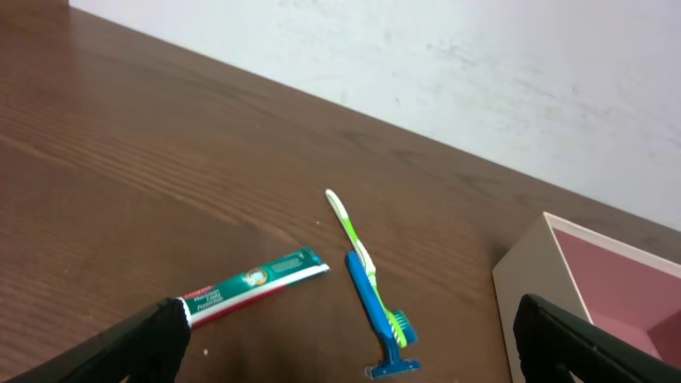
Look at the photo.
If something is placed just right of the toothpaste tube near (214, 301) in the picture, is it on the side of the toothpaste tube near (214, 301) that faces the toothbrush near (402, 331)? yes
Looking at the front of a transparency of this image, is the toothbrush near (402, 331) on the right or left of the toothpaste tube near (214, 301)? right
